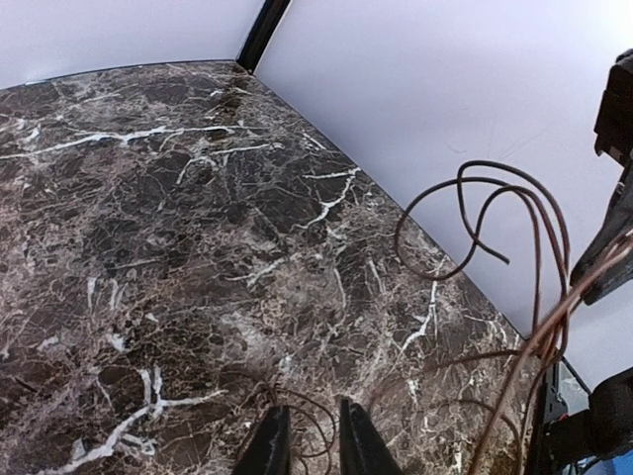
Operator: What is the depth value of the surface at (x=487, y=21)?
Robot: 35.4 centimetres
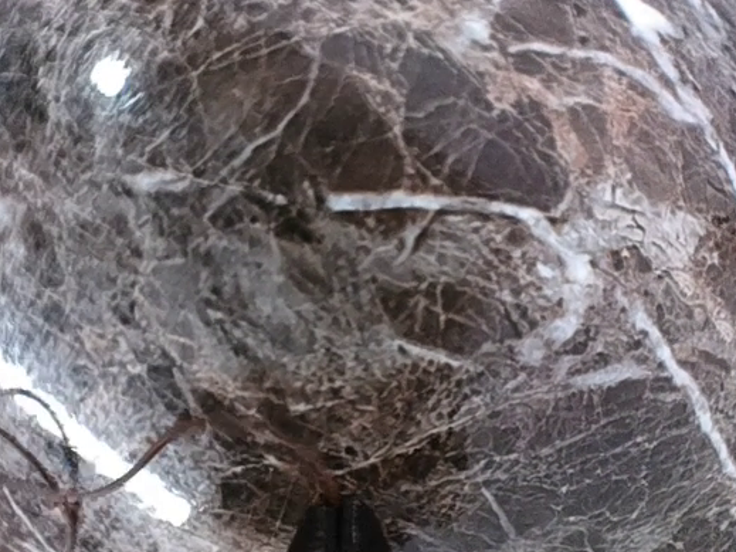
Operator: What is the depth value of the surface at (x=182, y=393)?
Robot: 9.0 centimetres
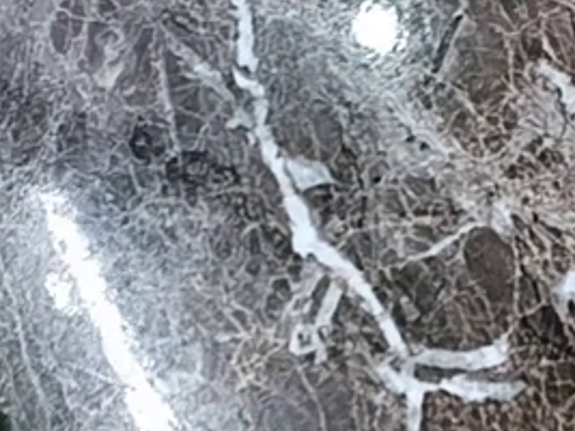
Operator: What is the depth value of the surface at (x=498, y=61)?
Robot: 17.6 centimetres
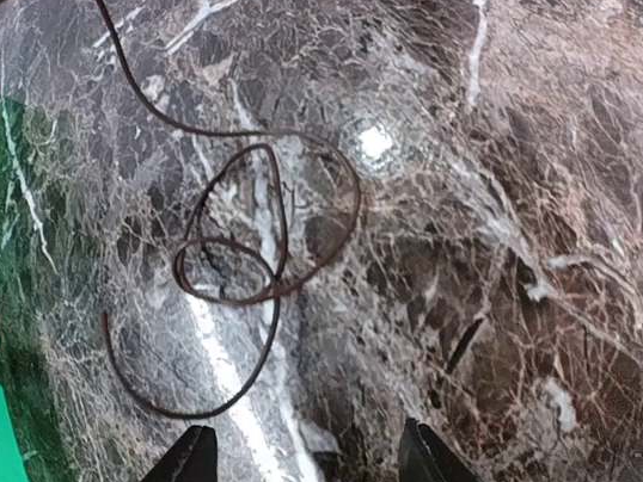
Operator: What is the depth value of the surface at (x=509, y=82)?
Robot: 10.7 centimetres
